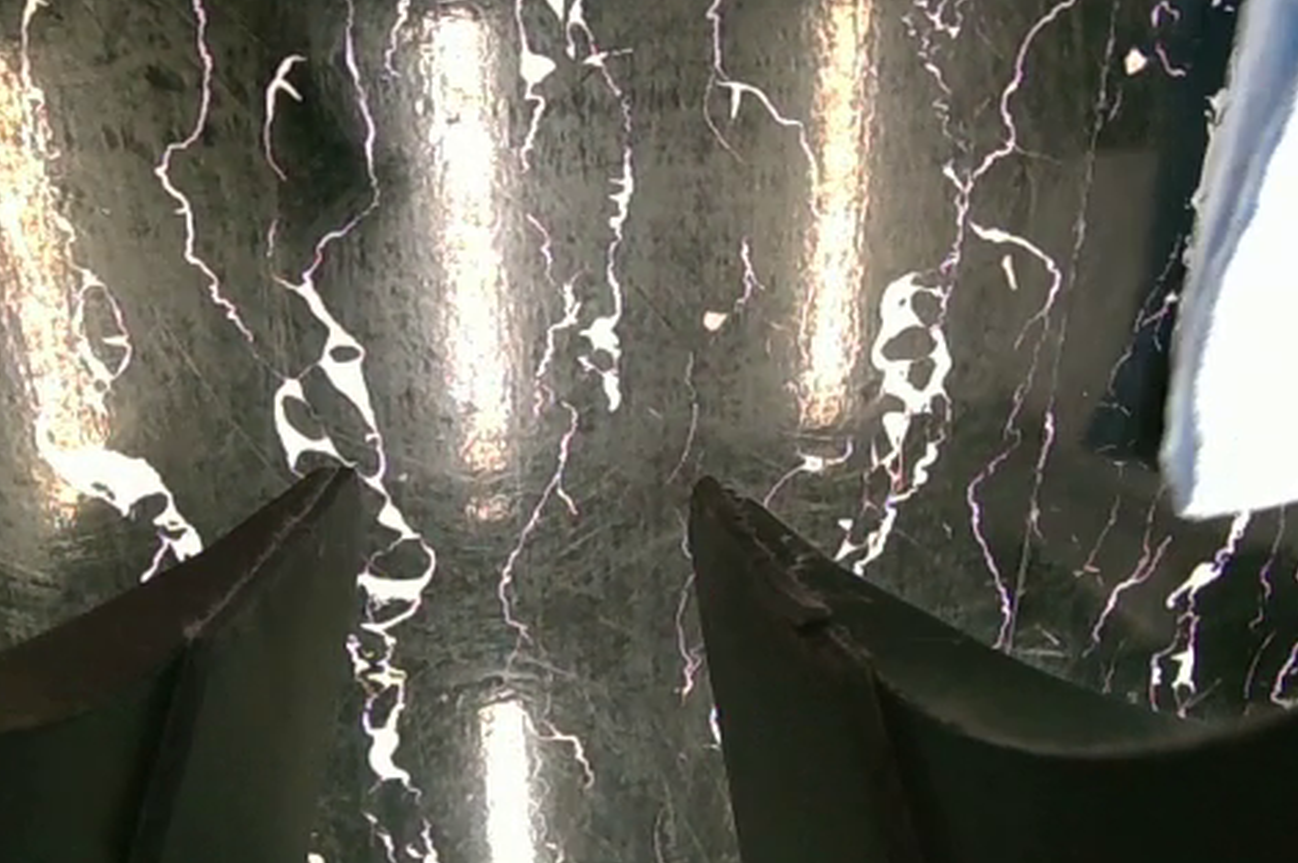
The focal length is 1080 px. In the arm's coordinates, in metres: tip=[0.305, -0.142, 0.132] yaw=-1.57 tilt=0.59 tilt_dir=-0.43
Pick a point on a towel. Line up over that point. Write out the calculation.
Towel: pixel (1293, 325)
Going straight down, the gripper lands at: (393, 279)
Offset right in the picture ≈ 0.286 m
Offset up in the picture ≈ -0.030 m
Picture right, in the arm's axes = (cos(yaw), sin(yaw)) = (cos(-1.57), sin(-1.57)) = (0.001, -1.000)
Picture up, in the arm's axes = (-sin(yaw), cos(yaw)) = (1.000, 0.001)
Move = offset right × picture right + offset up × picture up = 0.286 × (0.001, -1.000) + (-0.030) × (1.000, 0.001) = (-0.030, -0.286) m
Target = tip + move = (0.305, -0.142) + (-0.030, -0.286) = (0.275, -0.428) m
Distance to move = √((-0.030)² + (-0.286)²) = 0.288 m
Lined up to begin with (within 0.02 m)? 0.288 ≥ 0.02, so no
